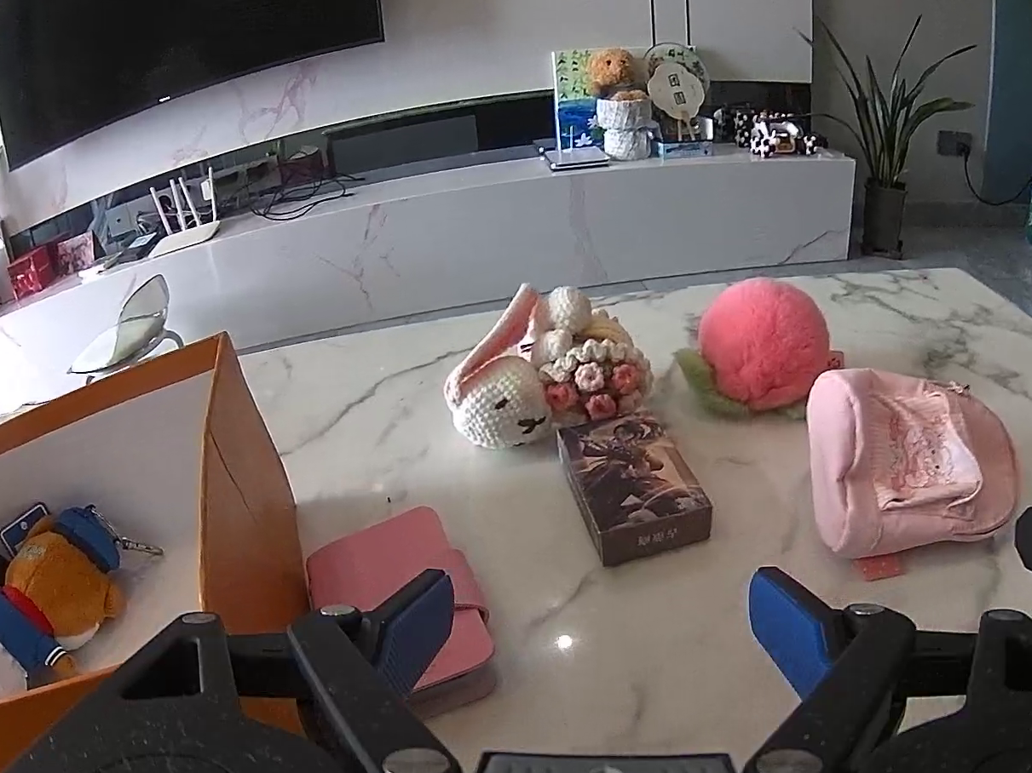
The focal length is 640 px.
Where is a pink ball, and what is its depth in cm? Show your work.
Position in the image: (764, 334)
Endpoints: (738, 282), (794, 403)
Size in the image = √((794 - 738)² + (403 - 282)²) = 133 px
True size ≈ 8.0 cm
Depth = focal length · true size / size in the image = 640 · 8.0 / 133 = 38.5 cm
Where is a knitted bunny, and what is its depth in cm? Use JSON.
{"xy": [495, 396], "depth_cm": 34.5}
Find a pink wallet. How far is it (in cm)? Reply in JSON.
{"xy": [367, 565], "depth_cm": 27.7}
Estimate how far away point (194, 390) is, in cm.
28.2
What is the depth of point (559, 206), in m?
1.451
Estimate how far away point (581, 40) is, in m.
1.448
